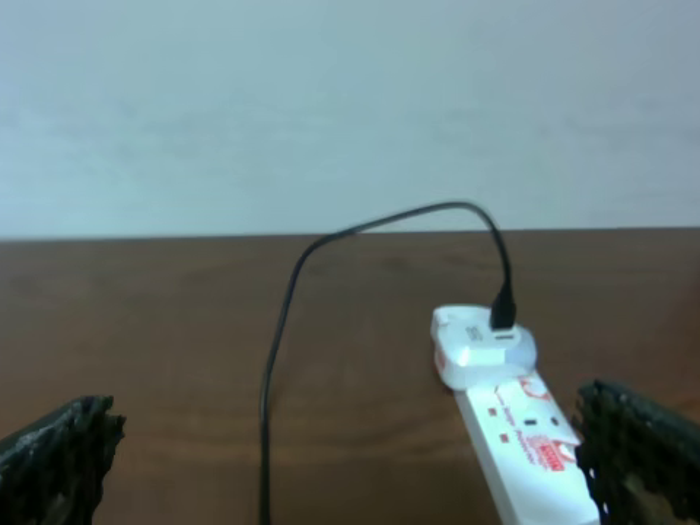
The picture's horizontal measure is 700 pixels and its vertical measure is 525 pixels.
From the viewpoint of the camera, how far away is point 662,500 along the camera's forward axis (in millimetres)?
67

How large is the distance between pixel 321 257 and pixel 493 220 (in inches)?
9.57

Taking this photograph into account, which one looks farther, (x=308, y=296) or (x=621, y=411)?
(x=308, y=296)

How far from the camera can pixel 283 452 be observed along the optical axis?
12.43 inches

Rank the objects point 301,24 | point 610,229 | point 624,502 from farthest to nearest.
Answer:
point 610,229 → point 301,24 → point 624,502

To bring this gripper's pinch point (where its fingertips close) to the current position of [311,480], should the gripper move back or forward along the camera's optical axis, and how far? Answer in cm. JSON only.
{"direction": "forward", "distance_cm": 20.4}

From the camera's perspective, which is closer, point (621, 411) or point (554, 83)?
point (621, 411)

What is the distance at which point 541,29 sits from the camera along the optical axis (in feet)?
1.716

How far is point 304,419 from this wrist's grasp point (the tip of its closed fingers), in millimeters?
262

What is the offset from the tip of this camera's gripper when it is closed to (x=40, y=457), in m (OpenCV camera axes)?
(-0.046, -0.003, -0.021)

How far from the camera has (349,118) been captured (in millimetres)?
554

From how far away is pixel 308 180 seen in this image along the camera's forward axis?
0.586 m

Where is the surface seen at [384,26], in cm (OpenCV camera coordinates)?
(3.7, -25.4, 50.9)

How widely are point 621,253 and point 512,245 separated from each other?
0.415 ft

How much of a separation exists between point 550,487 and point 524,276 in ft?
0.934

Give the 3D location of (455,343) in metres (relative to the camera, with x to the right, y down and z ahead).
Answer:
(0.075, 0.058, 0.340)

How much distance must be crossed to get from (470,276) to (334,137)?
0.225 metres

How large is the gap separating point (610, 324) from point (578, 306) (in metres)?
0.034

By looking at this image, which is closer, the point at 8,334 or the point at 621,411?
the point at 621,411

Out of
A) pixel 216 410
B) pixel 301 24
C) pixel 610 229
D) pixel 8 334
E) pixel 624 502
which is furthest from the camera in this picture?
pixel 610 229

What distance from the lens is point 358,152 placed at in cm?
57.4

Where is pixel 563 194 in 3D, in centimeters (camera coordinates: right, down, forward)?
(27.7, -8.8, 62.4)

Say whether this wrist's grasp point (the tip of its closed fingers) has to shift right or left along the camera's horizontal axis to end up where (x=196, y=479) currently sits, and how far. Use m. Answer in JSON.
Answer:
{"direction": "left", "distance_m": 0.095}

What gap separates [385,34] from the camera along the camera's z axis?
51.2cm

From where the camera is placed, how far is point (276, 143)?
56.1cm

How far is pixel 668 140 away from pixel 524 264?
0.257 m

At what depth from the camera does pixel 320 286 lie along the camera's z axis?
1.631 ft
